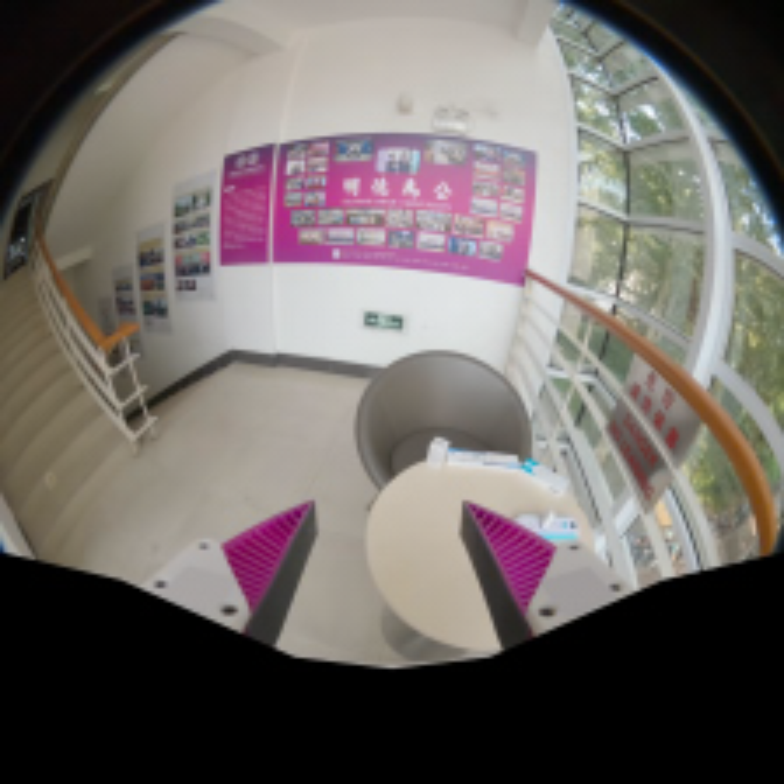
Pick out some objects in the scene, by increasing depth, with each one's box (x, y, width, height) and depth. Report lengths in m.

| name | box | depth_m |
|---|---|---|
| white toothpaste box | [514, 514, 67, 28] | 0.622 |
| gray tub chair | [357, 350, 175, 140] | 1.459 |
| purple wall poster | [220, 147, 56, 119] | 2.014 |
| purple wall poster | [273, 133, 263, 151] | 2.053 |
| white photo poster | [172, 172, 42, 129] | 2.151 |
| green exit sign | [364, 312, 38, 20] | 2.604 |
| white photo poster | [136, 224, 36, 108] | 2.890 |

